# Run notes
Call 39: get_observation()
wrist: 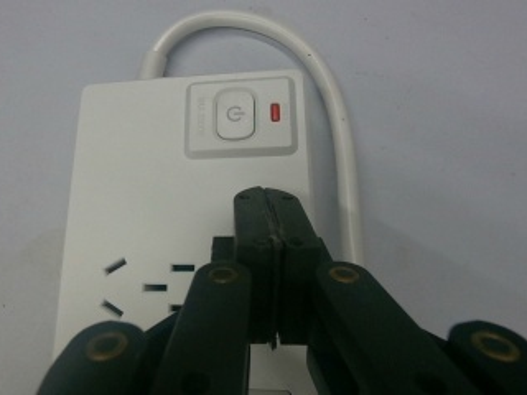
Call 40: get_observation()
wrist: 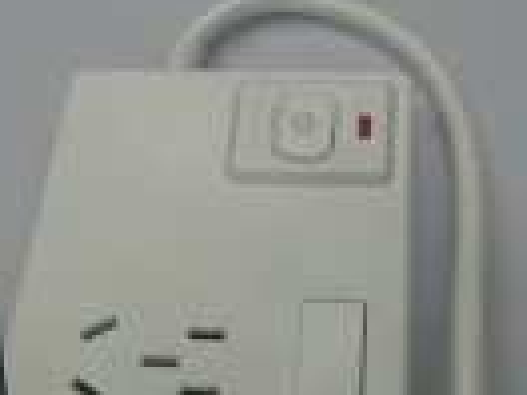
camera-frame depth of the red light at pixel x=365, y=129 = 8.0 in
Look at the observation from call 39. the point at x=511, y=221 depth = 5.4 in
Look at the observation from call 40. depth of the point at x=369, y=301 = 7.2 in
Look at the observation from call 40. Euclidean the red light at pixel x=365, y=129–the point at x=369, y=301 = 1.7 in
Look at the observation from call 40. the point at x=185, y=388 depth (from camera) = 7.0 in
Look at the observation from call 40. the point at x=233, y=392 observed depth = 6.9 in
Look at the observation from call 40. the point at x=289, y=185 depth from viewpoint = 7.9 in
